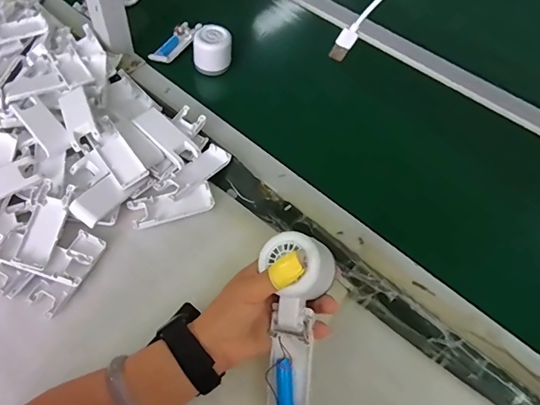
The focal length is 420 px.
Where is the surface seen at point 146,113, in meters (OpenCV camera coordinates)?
(-0.170, -0.122, 0.553)

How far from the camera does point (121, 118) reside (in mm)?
554

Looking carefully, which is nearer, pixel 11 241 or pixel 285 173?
pixel 11 241

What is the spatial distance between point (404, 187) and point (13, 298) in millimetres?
514

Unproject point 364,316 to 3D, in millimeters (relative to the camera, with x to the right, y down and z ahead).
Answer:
(101, 125, 472)

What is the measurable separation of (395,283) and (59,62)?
54.3 centimetres

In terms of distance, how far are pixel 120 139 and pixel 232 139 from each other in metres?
0.152

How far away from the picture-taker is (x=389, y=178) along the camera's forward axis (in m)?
0.614

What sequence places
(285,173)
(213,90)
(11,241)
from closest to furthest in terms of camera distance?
1. (11,241)
2. (285,173)
3. (213,90)

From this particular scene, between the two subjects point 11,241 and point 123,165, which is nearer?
point 11,241

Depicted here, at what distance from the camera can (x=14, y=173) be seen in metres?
0.463

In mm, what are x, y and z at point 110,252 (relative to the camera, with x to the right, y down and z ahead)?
(-190, 59, 471)

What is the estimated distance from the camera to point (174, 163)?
1.764 ft

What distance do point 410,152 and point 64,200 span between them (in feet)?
1.517

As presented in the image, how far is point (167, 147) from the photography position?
0.538m

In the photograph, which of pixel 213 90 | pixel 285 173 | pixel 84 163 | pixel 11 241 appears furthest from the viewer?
pixel 213 90

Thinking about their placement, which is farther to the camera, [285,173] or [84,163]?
[285,173]

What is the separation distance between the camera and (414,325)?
481mm

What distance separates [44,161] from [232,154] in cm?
24.2

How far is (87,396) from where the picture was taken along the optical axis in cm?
33.9

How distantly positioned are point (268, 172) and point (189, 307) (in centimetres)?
22.5

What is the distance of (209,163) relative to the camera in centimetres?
54.3

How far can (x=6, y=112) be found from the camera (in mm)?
519
